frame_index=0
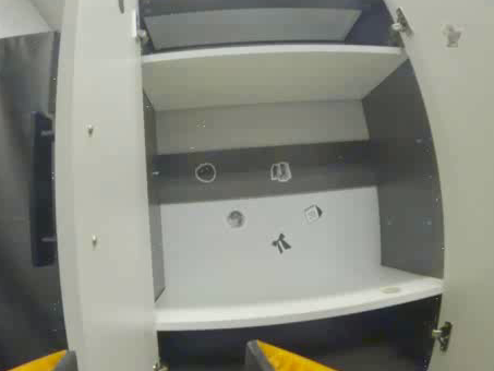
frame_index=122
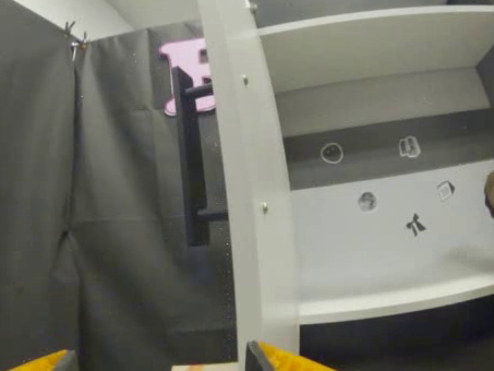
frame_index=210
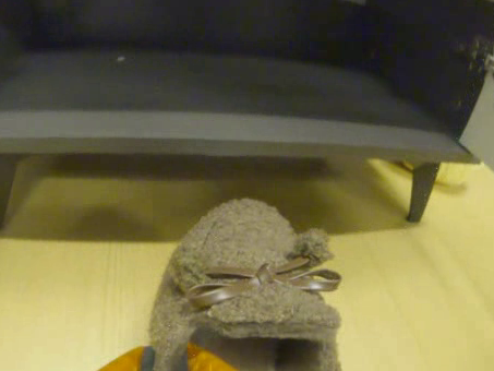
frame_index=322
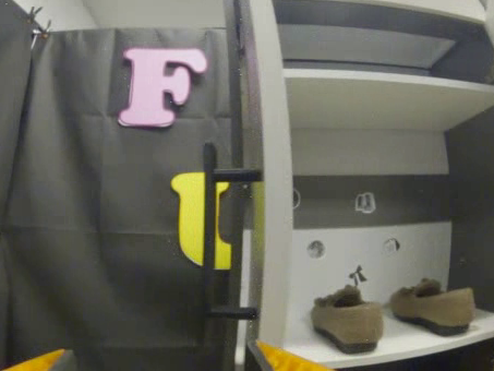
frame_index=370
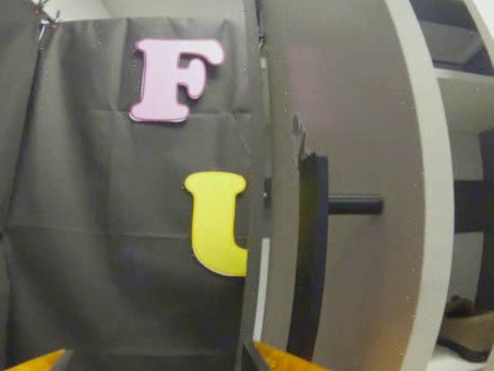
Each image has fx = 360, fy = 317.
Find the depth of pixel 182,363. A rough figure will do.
Roughly 973 millimeters

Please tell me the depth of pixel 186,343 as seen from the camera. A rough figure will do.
Roughly 985 millimeters

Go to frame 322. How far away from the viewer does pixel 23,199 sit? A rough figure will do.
Roughly 959 millimeters

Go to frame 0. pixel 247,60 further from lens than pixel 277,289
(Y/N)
N

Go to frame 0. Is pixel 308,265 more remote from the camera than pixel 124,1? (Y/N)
Y

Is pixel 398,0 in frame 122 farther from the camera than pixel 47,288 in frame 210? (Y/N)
Y

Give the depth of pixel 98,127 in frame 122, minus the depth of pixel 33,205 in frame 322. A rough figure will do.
214 millimeters

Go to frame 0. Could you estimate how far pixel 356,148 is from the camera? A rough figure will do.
Roughly 776 millimeters

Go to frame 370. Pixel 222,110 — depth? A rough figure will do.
Roughly 1126 millimeters

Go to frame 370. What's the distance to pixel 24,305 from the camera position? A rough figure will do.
Roughly 902 millimeters

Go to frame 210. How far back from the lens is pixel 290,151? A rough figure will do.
Roughly 253 millimeters

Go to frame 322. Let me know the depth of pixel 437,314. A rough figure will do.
Roughly 506 millimeters

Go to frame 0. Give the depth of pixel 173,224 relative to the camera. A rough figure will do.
Roughly 754 millimeters

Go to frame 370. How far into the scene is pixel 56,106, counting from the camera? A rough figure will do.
Roughly 1022 millimeters

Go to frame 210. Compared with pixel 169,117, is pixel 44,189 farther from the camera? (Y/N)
Y

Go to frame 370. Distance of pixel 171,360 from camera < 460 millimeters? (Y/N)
N

